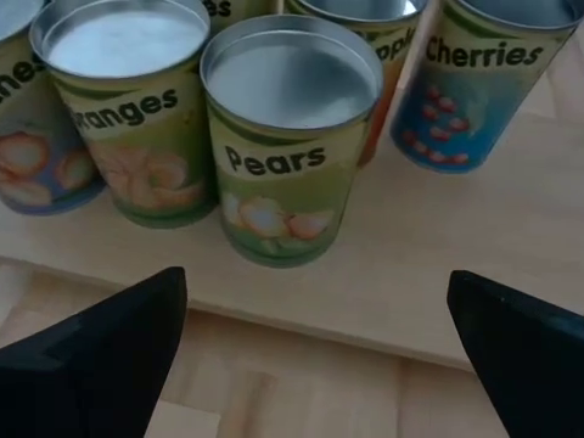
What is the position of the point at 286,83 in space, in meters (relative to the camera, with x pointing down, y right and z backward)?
(-0.052, -0.002, -0.151)

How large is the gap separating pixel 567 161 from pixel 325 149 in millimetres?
223

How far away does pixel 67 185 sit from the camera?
211 mm

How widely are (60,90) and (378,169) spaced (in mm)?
181

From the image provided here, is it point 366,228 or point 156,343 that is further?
point 366,228

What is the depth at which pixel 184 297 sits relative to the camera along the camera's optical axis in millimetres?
104

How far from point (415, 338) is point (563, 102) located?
0.324 meters

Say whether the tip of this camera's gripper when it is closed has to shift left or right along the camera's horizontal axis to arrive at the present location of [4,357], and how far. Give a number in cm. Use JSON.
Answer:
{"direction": "left", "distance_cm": 5.3}

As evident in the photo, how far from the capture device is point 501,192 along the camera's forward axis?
253 millimetres

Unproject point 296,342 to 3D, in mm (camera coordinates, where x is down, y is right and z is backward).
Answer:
(72, 2, -228)

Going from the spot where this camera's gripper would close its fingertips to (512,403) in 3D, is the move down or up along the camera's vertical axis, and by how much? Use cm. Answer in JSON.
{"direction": "down", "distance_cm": 1.9}

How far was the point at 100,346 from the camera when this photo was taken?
0.065m

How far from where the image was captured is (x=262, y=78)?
5.96 inches

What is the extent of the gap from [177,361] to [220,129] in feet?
0.454

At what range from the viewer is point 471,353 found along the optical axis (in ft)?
0.317

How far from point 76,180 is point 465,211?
0.744 feet

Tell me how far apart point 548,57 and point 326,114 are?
137 millimetres

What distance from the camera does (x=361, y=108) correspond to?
0.142m

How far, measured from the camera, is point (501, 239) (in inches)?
9.16

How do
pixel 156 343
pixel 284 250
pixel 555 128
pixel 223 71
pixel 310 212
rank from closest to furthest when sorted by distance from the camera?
pixel 156 343
pixel 223 71
pixel 310 212
pixel 284 250
pixel 555 128

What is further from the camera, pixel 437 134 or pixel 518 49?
pixel 437 134

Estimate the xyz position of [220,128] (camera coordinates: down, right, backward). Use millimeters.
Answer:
(-33, -26, -145)

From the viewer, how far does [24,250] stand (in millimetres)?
210

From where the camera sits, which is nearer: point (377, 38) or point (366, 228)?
point (377, 38)

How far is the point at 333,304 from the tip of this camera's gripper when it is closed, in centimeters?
9.5

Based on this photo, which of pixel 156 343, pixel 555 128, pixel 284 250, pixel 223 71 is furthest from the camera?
pixel 555 128

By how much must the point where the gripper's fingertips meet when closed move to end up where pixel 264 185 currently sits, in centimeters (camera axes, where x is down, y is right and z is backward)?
(-3.3, -2.1, -4.6)
